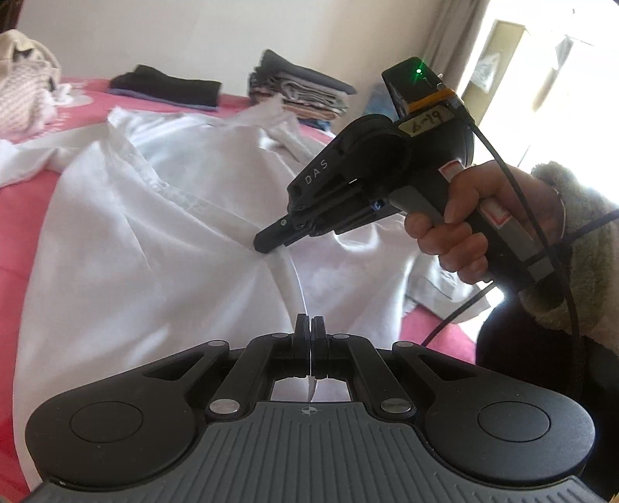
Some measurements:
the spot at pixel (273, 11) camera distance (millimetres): 1193
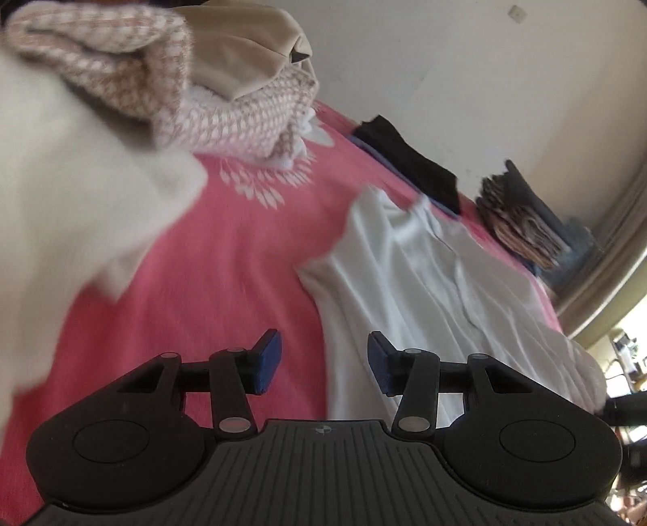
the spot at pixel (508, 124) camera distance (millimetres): 1197
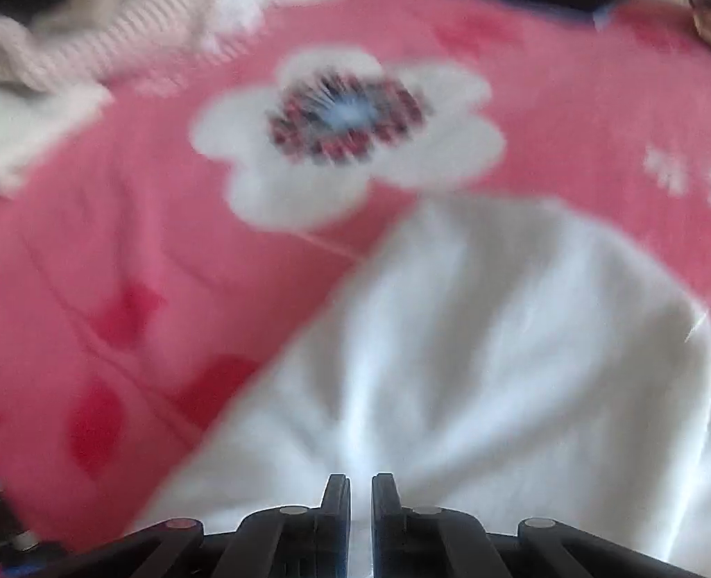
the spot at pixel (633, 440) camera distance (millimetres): 173
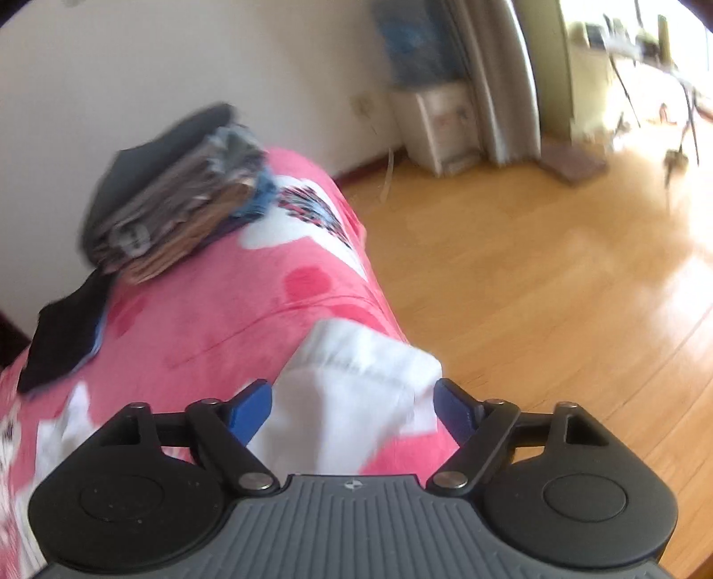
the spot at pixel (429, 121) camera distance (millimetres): 1048
